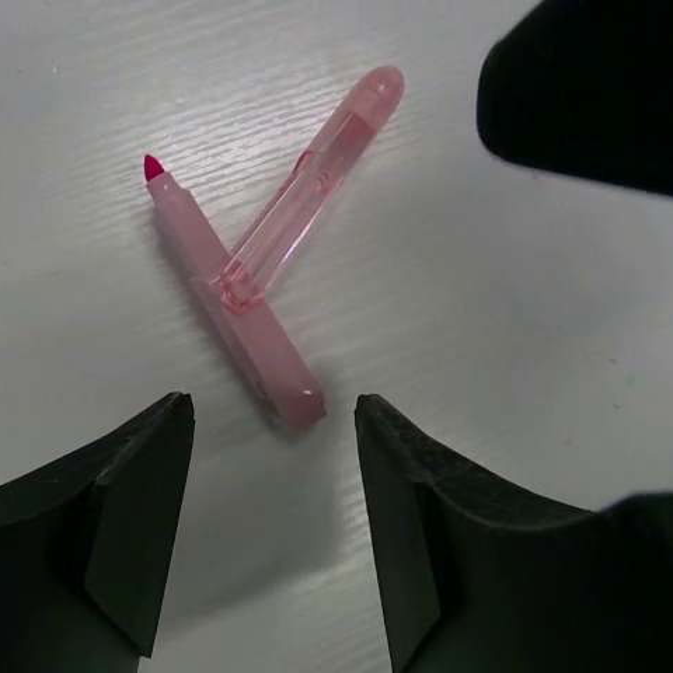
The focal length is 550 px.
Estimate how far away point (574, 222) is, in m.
0.181
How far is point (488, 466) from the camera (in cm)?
17.1
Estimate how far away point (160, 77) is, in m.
0.154
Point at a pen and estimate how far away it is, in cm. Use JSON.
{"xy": [261, 347], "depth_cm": 13.6}
